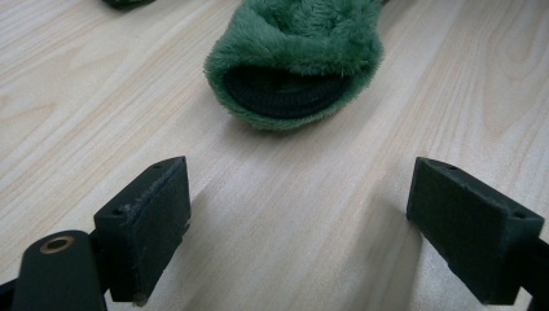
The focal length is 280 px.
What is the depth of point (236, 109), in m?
0.098
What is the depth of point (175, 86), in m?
0.132
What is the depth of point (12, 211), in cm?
10.3
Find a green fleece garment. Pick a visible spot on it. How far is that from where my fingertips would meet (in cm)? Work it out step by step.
Where the fingertips would meet: at (298, 174), depth ≈ 11.4 cm
Green fleece garment: at (315, 40), depth ≈ 9.3 cm
Ahead = object depth - fingertip depth = 9.3 - 11.4 = -2.1 cm
Right of the fingertips ≈ 0.4 cm
Down from the fingertips ≈ -4.5 cm
Distance = √(ahead² + right² + down²) = √((-2.1)² + 0.4² + (-4.5)²) = 5.0 cm
